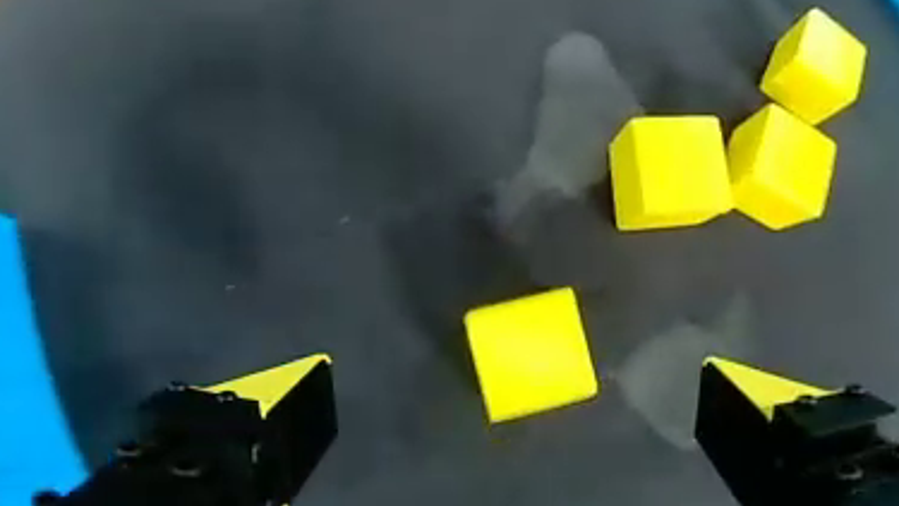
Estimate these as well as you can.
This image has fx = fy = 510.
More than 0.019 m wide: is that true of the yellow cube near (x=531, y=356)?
yes
